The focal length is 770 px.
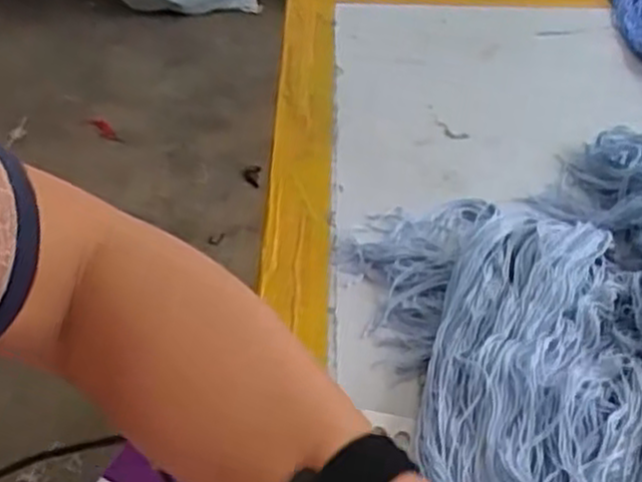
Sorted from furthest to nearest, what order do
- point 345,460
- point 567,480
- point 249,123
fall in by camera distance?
point 249,123
point 567,480
point 345,460

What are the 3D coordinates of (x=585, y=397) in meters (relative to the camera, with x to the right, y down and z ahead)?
(0.138, 0.081, 0.385)

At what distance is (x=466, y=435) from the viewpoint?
38.6cm

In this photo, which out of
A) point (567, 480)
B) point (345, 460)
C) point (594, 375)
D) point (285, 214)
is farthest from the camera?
point (285, 214)

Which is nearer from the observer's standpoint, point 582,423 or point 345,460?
point 345,460

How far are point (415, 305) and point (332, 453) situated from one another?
21.2cm

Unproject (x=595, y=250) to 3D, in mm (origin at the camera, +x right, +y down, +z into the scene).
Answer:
(175, 6, 472)

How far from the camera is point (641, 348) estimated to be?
0.408 meters

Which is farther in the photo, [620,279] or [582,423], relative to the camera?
[620,279]

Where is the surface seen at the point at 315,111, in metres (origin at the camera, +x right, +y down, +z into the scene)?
(-0.003, -0.106, 0.636)

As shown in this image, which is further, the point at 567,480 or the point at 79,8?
the point at 79,8

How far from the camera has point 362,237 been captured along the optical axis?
53.2 centimetres

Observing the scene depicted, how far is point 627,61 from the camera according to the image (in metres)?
0.708

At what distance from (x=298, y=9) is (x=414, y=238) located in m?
0.339

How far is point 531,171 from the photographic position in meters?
0.589

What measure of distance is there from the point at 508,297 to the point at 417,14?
0.413 metres

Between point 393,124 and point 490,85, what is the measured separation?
0.113m

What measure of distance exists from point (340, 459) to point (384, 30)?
21.53 inches

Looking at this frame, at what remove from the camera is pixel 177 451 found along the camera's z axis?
31.2cm

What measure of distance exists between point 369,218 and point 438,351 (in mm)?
143

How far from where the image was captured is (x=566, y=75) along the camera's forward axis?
694 mm

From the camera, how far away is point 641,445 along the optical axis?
0.362 meters

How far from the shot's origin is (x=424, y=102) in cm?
65.5
